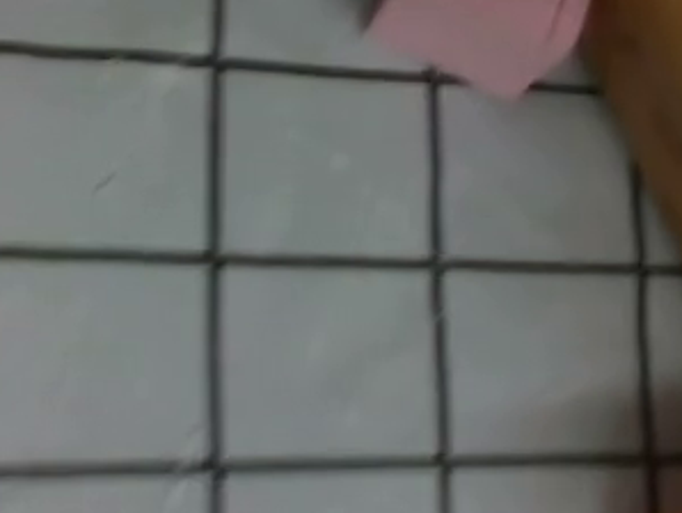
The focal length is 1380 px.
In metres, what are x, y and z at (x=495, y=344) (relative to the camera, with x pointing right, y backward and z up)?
(0.033, -0.297, -0.019)

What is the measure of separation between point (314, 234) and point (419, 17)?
0.164 ft

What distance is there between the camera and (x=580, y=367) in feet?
0.992

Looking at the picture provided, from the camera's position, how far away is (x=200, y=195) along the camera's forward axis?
0.280 metres

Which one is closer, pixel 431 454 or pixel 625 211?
pixel 431 454

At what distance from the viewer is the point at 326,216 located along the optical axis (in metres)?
0.289

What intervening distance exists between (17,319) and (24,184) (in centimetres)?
2.7

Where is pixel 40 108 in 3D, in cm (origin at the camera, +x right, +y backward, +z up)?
(-6.0, -27.2, 2.9)

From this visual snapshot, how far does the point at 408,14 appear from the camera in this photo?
28.5cm

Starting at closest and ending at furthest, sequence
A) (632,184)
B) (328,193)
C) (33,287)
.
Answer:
(33,287) → (328,193) → (632,184)

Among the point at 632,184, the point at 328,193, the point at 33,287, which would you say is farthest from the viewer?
the point at 632,184

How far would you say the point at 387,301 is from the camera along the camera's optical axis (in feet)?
0.952

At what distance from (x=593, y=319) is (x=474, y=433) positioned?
39 mm

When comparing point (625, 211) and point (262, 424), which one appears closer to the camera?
point (262, 424)

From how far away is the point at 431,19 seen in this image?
0.928 ft

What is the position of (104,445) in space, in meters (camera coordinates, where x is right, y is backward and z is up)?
(-0.045, -0.264, -0.036)

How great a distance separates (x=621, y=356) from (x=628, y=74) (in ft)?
0.201

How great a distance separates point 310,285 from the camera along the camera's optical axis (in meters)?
0.285

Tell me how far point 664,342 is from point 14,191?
145 millimetres

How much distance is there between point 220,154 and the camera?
0.284m

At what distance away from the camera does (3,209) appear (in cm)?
26.6
